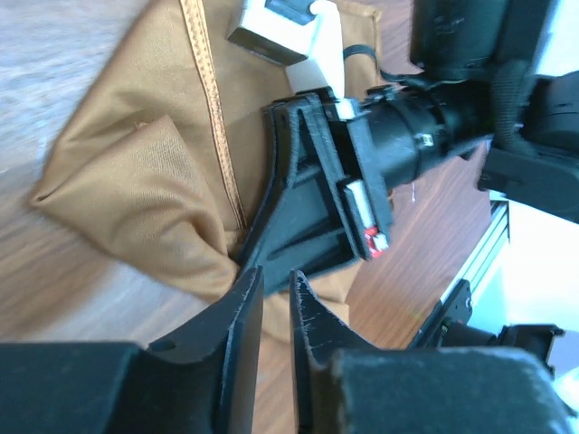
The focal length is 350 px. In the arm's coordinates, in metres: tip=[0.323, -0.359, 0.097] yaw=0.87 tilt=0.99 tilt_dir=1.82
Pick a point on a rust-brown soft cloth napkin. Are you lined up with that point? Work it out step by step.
Rust-brown soft cloth napkin: pixel (156, 172)
Spot straight below the gripper: (201, 255)
Gap right in the picture ≈ -0.023 m
Gap up in the picture ≈ 0.045 m
Picture right, in the arm's axes = (cos(yaw), sin(yaw)) = (cos(0.87), sin(0.87)) = (0.645, 0.764)
Picture up, in the arm's axes = (-sin(yaw), cos(yaw)) = (-0.764, 0.645)
Move = gap right * picture right + gap up * picture up = -0.023 * (0.645, 0.764) + 0.045 * (-0.764, 0.645) = (-0.049, 0.011) m
Target = tip + move = (0.323, -0.359) + (-0.049, 0.011) = (0.274, -0.348) m
Distance to move = sqrt((-0.049)^2 + 0.011^2) = 0.050 m
Lined up (within 0.02 m)? 0.050 >= 0.02, so no
